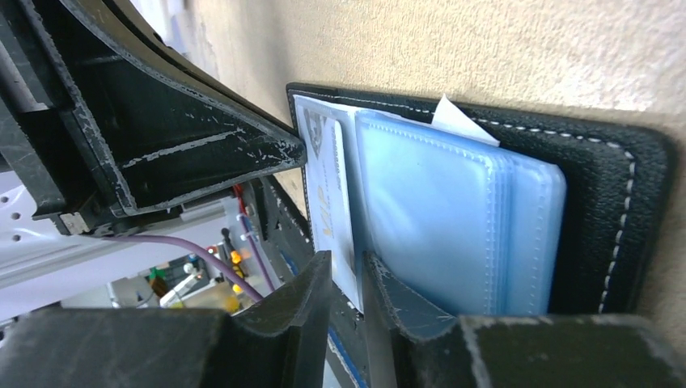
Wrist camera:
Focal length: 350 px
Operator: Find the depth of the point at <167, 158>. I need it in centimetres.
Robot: 15 cm.
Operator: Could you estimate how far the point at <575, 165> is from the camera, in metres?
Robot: 0.06 m.
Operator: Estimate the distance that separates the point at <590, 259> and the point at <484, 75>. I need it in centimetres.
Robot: 4 cm.
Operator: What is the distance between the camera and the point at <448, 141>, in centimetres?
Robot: 8 cm.
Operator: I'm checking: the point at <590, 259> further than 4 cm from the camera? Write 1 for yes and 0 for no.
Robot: 1
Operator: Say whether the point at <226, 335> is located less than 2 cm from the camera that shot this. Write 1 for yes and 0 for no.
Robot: 0
